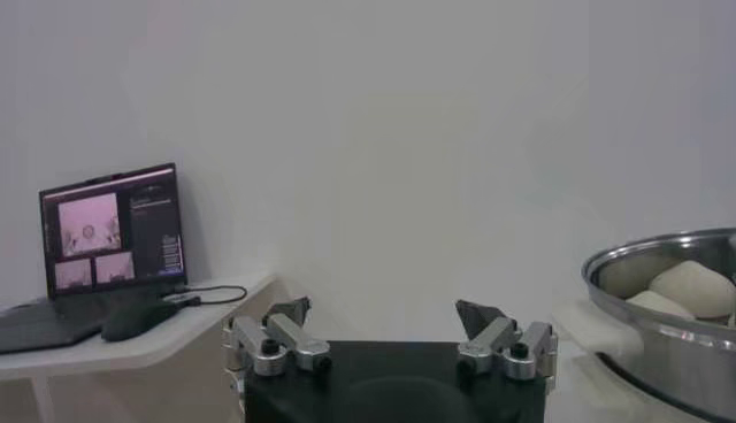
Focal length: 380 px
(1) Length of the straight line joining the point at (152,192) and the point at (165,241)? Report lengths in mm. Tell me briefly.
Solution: Roughly 104mm in a straight line.
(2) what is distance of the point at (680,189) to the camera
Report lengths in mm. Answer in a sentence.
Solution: It's about 619mm away.
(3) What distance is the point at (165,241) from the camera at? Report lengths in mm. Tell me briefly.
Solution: 758mm from the camera.
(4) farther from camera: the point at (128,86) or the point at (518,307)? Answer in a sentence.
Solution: The more distant is the point at (128,86).
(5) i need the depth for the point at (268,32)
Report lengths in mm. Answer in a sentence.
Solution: The point at (268,32) sits about 729mm away.
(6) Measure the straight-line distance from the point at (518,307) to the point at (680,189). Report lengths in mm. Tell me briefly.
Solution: Approximately 330mm.
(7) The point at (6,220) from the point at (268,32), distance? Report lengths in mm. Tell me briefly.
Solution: roughly 772mm
